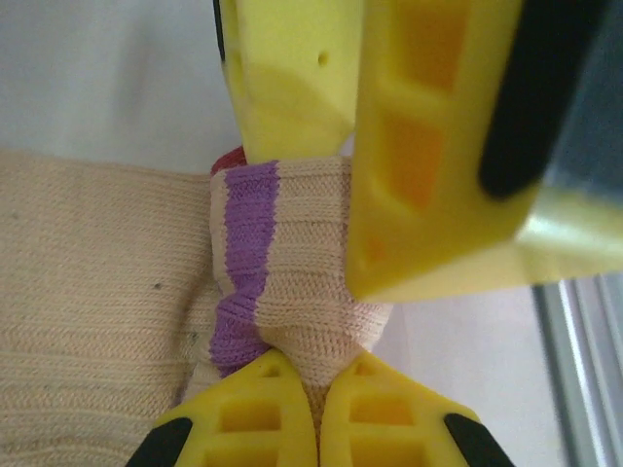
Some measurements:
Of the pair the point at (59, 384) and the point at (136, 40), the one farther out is the point at (136, 40).
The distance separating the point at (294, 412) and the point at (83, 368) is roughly 6 centimeters.
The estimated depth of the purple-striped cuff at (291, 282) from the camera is 8 centimeters.
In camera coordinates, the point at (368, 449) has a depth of 6 centimeters.
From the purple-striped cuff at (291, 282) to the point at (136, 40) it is 10 centimeters.
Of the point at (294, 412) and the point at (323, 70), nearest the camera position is the point at (294, 412).
